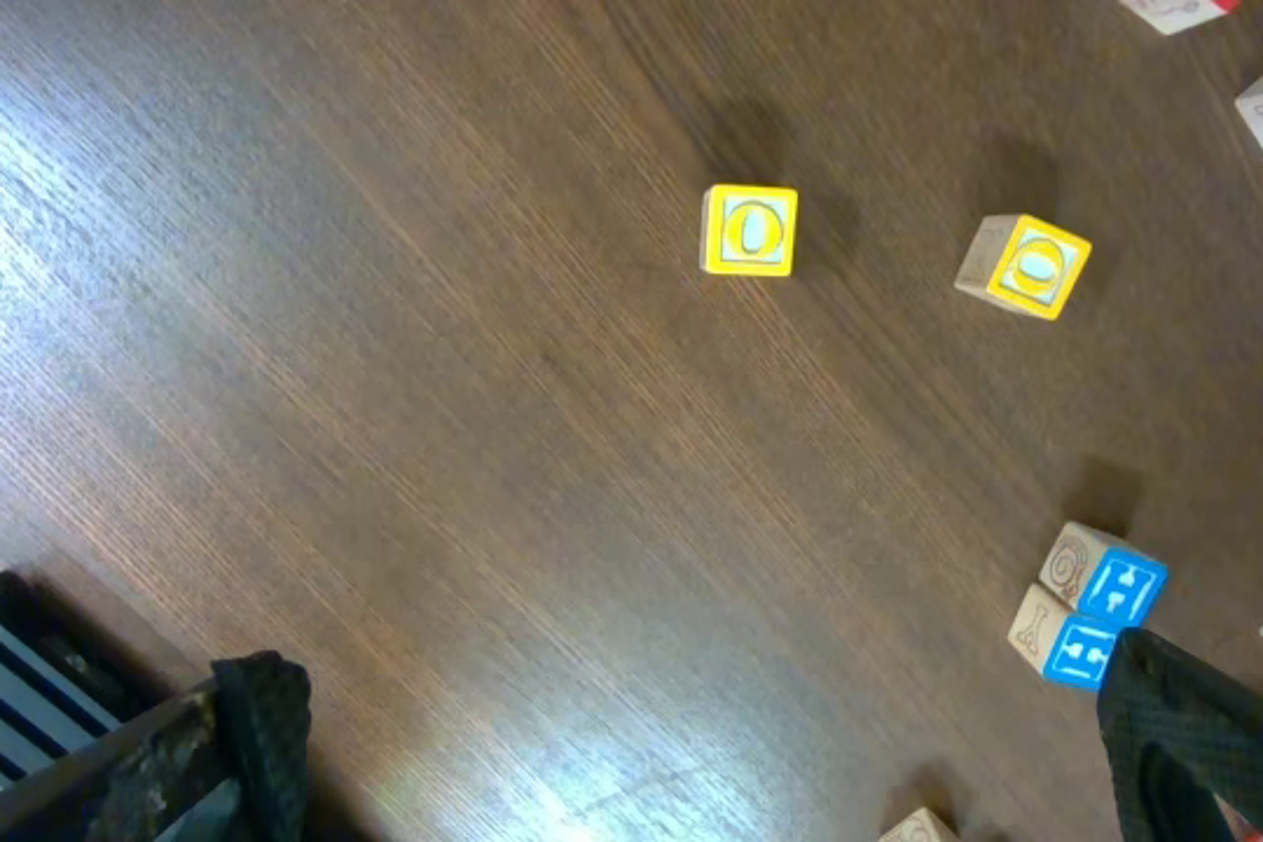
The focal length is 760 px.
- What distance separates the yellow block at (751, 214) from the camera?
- 0.27 m.
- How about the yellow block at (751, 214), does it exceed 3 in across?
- No.
